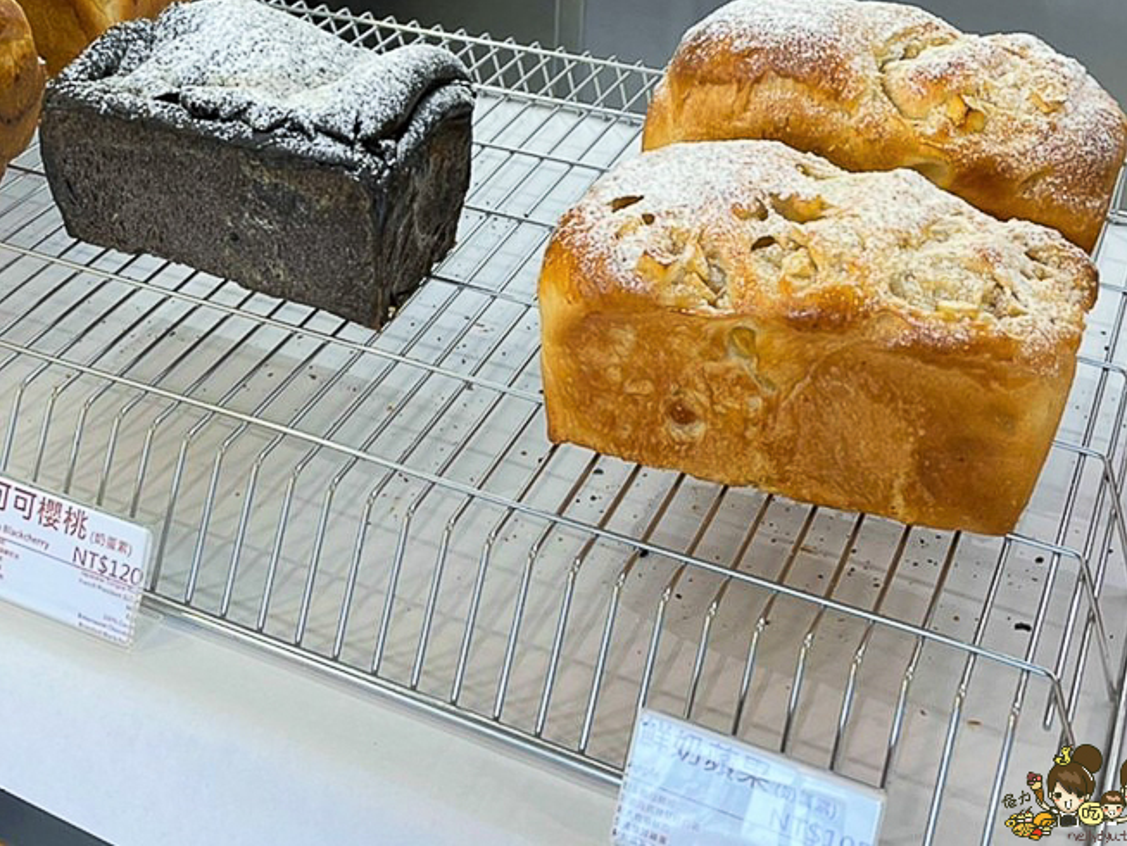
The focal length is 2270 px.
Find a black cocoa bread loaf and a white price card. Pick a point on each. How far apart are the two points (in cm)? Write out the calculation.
Black cocoa bread loaf: at (264, 152), depth ≈ 79.2 cm
White price card: at (59, 558), depth ≈ 74.4 cm
Gap in the image plane ≈ 14.9 cm
Depth gap = 79.2 - 74.4 = 4.8 cm
Distance = sqrt(gap in the image plane^2 + depth gap^2) = sqrt(14.9^2 + 4.8^2) = 15.7 cm
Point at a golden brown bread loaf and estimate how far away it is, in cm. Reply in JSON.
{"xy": [813, 334], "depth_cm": 69.6}
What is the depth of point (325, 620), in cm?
74.6
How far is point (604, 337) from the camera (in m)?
0.723
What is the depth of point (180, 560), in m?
0.772
